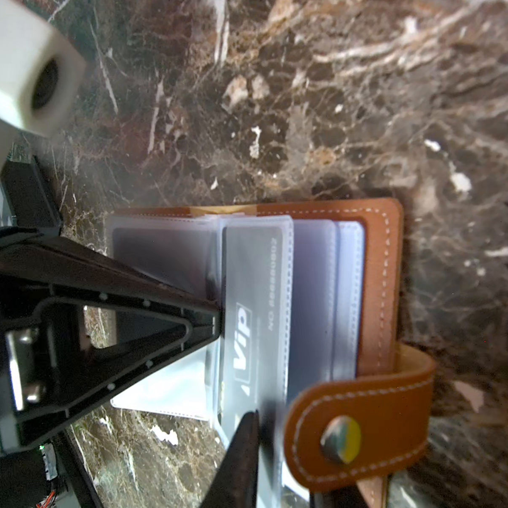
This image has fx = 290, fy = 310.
In this image, the tan card holder near (378, 272) sits on the gripper's right.
The arm's lateral step to align the jaws with the dark grey credit card near (251, 282) is 1.0 centimeters left.
In the pointing direction, the distance still to close between the jaws and the tan card holder near (378, 272) is 1.4 centimeters.
Only counting the approach direction, the dark grey credit card near (251, 282) is forward of the fingertip plane by 3.2 centimeters.
In the tool frame, the up-or-down offset from the tool line to the tan card holder near (378, 272) is 4.6 centimeters up.
